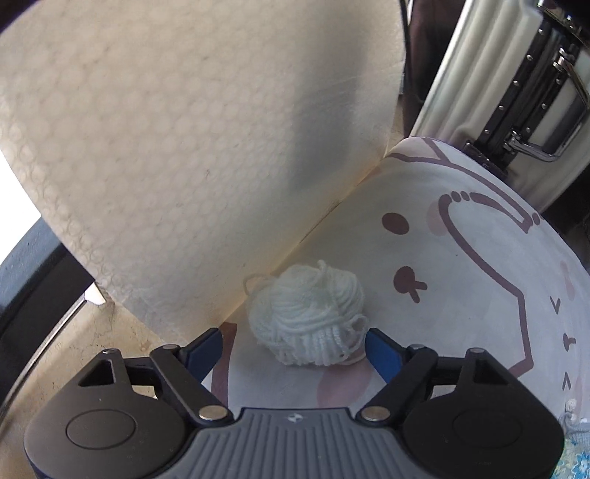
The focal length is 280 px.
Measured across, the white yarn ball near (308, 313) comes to 6.6 cm.
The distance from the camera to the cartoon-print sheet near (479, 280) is 20.1 cm.
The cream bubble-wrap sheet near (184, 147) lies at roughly 9.4 cm from the camera.
